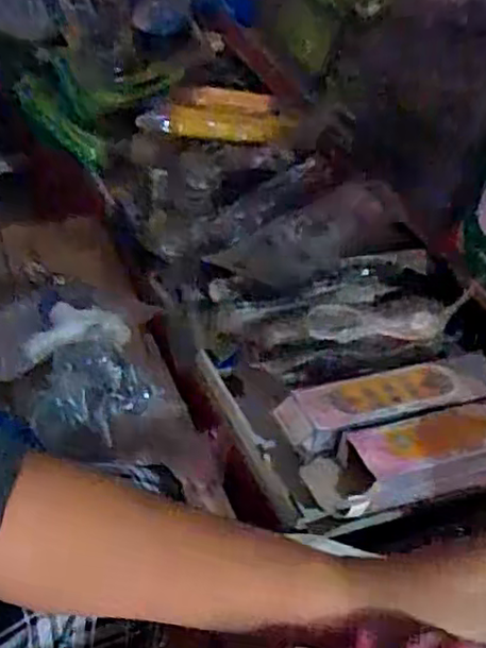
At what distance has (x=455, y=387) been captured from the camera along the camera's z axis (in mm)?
735

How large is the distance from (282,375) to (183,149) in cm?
36.2

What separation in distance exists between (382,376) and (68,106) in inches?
24.47

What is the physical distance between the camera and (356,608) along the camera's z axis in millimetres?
308

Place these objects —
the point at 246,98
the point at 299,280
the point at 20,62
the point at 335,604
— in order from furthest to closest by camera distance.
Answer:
the point at 20,62 > the point at 246,98 > the point at 299,280 > the point at 335,604

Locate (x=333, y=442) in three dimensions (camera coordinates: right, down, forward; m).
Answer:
(0.083, 0.113, 0.664)

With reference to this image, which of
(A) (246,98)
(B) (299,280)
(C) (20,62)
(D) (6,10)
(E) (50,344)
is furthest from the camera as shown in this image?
(D) (6,10)

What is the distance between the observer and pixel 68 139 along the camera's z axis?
1058 mm

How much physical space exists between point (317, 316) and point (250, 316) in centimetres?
6.8

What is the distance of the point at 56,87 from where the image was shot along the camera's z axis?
3.430 ft

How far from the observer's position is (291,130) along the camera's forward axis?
3.177 feet

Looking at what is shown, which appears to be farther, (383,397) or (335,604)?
(383,397)

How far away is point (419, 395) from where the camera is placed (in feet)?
2.344

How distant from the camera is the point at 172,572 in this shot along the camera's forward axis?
1.077 feet

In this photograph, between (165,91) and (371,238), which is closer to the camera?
(371,238)

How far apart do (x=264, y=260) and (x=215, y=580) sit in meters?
0.465

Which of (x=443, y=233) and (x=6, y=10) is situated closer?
(x=443, y=233)

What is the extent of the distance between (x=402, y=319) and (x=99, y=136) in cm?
51.5

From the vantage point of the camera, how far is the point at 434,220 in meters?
0.768

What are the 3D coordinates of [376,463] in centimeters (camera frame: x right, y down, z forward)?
(11.8, 12.6, 63.3)

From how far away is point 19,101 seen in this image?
1.116m

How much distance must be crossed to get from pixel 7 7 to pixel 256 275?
80.6 centimetres

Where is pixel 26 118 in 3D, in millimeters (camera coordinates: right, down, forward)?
(-338, -312, 1112)
